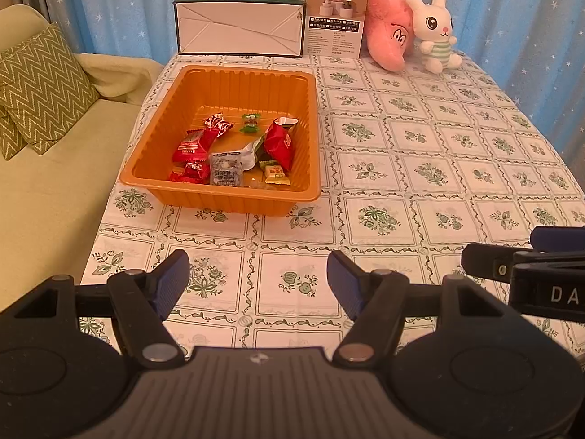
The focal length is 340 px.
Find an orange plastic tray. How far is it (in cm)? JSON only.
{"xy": [222, 82], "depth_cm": 52.5}
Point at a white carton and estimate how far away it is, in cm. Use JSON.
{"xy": [240, 25], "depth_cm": 65.2}
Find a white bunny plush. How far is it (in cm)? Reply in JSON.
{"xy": [433, 32], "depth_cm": 61.9}
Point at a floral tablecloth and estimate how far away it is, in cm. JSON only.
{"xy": [424, 160], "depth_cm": 46.7}
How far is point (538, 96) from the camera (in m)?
0.809
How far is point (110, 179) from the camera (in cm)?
90.2
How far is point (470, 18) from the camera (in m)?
0.783
